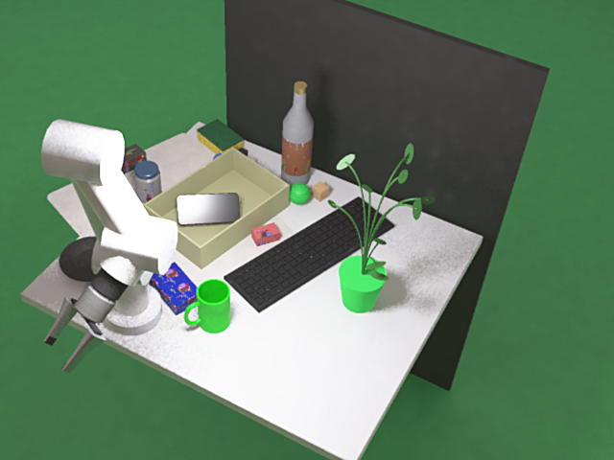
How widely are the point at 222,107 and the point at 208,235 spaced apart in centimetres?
188.3

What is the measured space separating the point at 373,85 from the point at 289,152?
29.1 cm

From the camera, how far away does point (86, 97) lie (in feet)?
12.78

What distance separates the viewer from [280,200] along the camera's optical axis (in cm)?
214.3

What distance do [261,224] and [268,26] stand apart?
0.55 m

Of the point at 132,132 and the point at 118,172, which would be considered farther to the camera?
the point at 132,132

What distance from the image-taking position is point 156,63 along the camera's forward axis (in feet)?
13.44

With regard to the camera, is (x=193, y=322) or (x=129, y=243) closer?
(x=129, y=243)

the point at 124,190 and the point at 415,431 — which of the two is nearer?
the point at 124,190

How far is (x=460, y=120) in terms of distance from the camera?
7.103ft

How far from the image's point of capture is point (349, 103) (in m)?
2.31

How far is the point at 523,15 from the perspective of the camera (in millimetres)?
4557

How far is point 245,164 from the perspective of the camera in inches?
87.29

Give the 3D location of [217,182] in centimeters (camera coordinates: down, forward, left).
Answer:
(-12.3, 223.3, 23.2)

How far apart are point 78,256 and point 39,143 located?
1.79 metres

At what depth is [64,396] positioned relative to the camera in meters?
2.82

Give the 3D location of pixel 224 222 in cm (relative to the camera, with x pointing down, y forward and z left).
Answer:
(-1.8, 210.6, 20.3)
